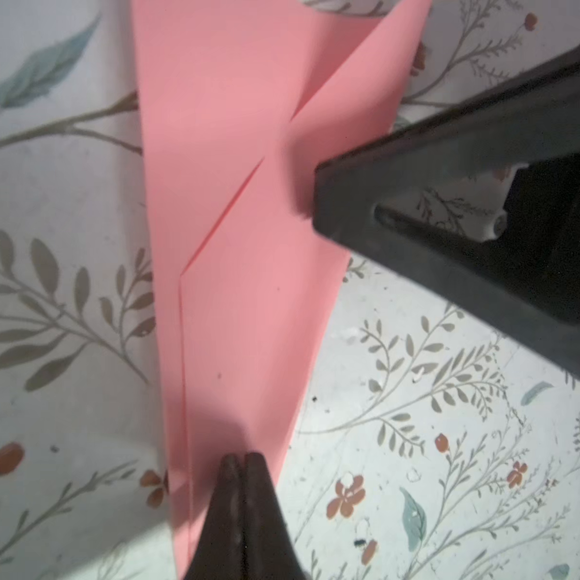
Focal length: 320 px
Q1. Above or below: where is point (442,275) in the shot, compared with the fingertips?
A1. Above.

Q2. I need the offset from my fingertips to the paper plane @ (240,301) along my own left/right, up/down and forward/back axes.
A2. Left 0.1 cm, then up 4.4 cm, then forward 1.7 cm.

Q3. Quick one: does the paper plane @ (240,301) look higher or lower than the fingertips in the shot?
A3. Higher.

